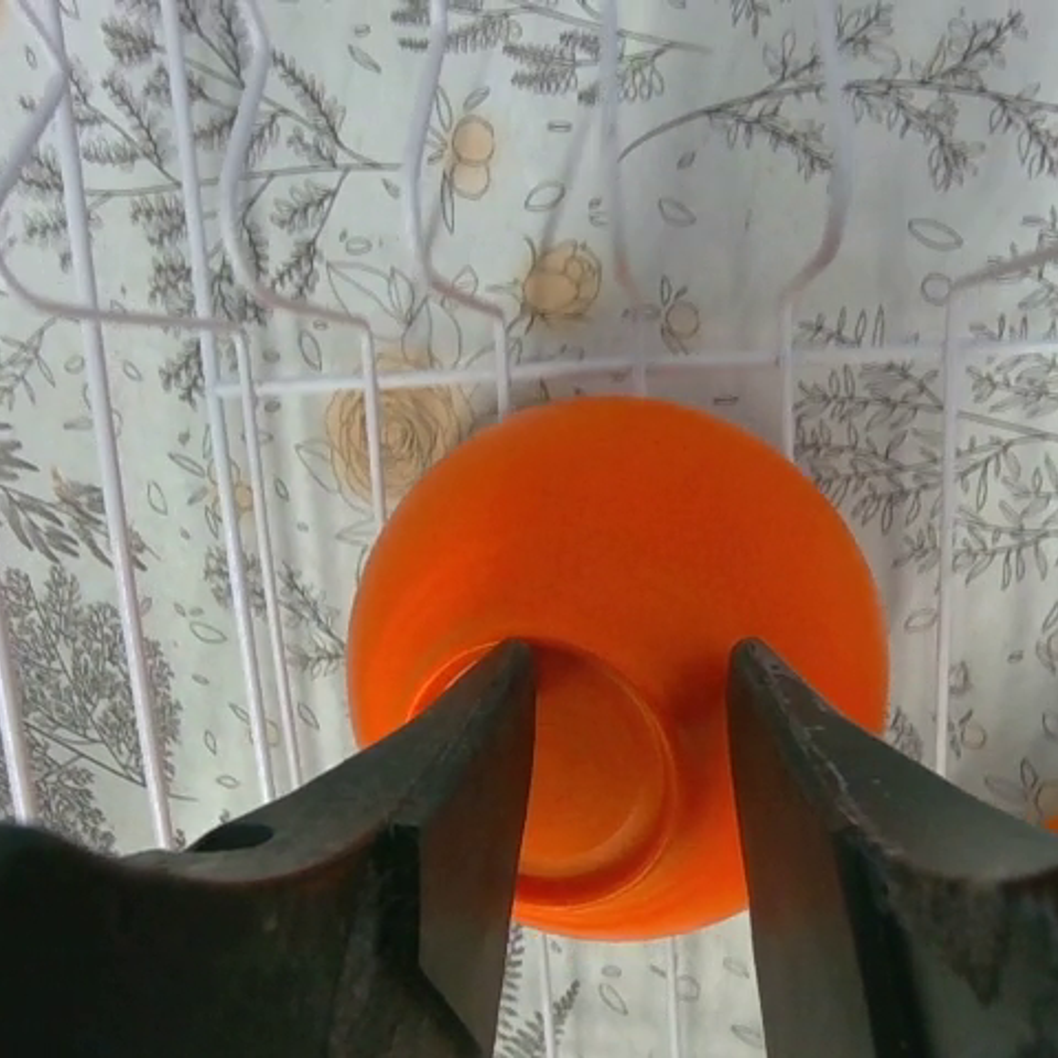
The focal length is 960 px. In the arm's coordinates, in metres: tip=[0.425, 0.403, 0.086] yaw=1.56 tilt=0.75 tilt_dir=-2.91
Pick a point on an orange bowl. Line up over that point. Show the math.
Orange bowl: at (616, 534)
Where the gripper would land: (630, 657)
Error right in the picture ≈ -0.004 m
Error up in the picture ≈ 0.018 m
Picture right, in the arm's axes = (cos(yaw), sin(yaw)) = (cos(1.56), sin(1.56)) = (0.011, 1.000)
Picture up, in the arm's axes = (-sin(yaw), cos(yaw)) = (-1.000, 0.011)
Move = error right * picture right + error up * picture up = -0.004 * (0.011, 1.000) + 0.018 * (-1.000, 0.011) = (-0.018, -0.004) m
New position = tip + move = (0.425, 0.403) + (-0.018, -0.004) = (0.407, 0.399) m
Distance to move = sqrt((-0.018)^2 + (-0.004)^2) = 0.018 m
Lined up already (within 0.02 m)? 0.018 < 0.02, so yes
